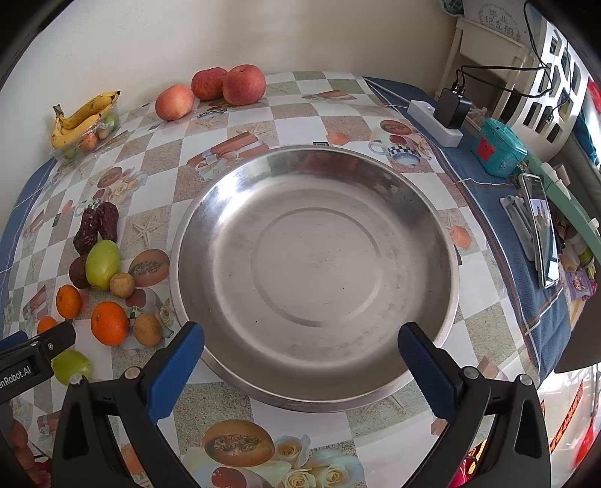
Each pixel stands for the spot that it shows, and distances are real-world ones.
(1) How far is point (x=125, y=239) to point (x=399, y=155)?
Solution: about 34.1 cm
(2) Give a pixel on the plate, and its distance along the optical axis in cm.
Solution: (x=315, y=270), 18.7 cm
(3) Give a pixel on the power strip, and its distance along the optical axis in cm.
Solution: (x=435, y=124), 28.3 cm
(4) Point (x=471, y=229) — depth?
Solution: about 20.9 cm
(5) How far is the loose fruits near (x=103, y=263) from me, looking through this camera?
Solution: about 15.2 cm
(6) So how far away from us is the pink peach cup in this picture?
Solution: I can't tell, because I don't see any pink peach cup.
